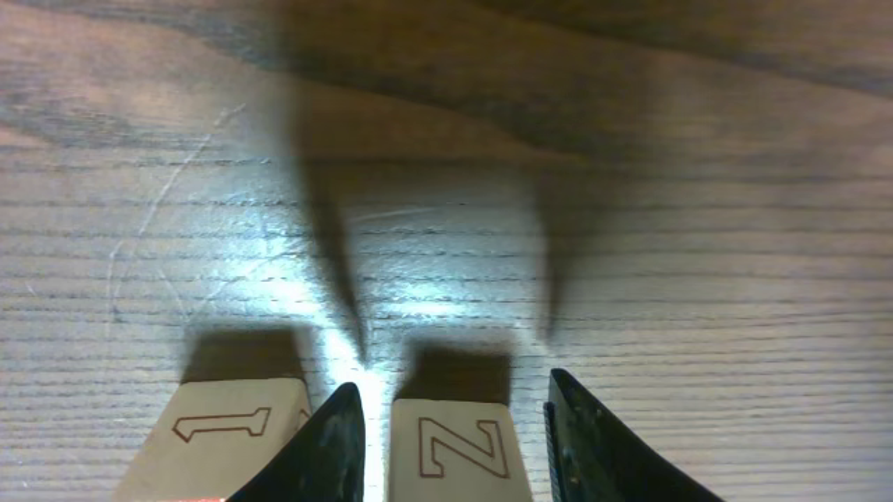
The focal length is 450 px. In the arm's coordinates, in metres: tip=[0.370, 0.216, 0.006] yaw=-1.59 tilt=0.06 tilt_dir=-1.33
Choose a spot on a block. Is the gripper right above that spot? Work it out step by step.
Block: at (456, 462)
Spot straight below the gripper: (437, 373)
Error right in the image ≈ 0.003 m
Error up in the image ≈ -0.010 m
Image right, in the arm's axes = (cos(yaw), sin(yaw)) = (cos(-1.59), sin(-1.59)) = (-0.019, -1.000)
Image up, in the arm's axes = (-sin(yaw), cos(yaw)) = (1.000, -0.019)
Move = error right × image right + error up × image up = 0.003 × (-0.019, -1.000) + (-0.010) × (1.000, -0.019) = (-0.010, -0.003) m
New position = tip + move = (0.370, 0.216) + (-0.010, -0.003) = (0.360, 0.213) m
Length of the move = √((-0.010)² + (-0.003)²) = 0.010 m
Lined up (within 0.02 m)? 0.010 < 0.02, so yes
